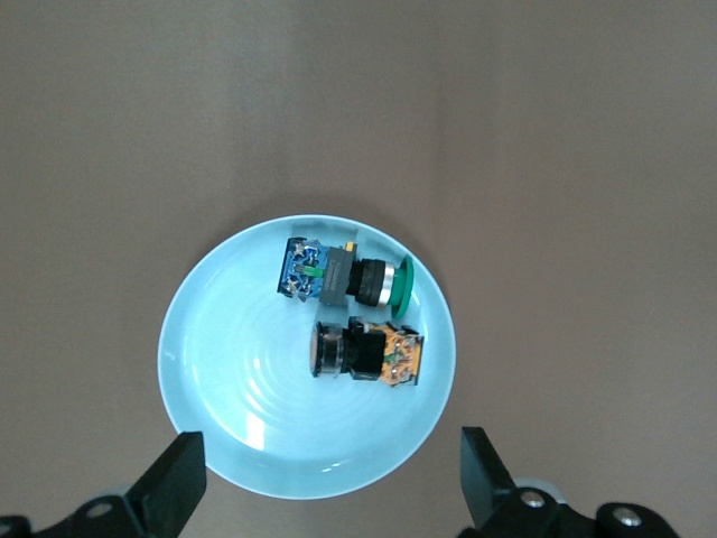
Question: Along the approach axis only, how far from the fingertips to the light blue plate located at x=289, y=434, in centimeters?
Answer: 12.5

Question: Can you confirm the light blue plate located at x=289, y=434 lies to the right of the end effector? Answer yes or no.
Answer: No.

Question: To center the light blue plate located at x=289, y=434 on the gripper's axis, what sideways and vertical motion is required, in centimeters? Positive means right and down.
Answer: -3.9, 5.8

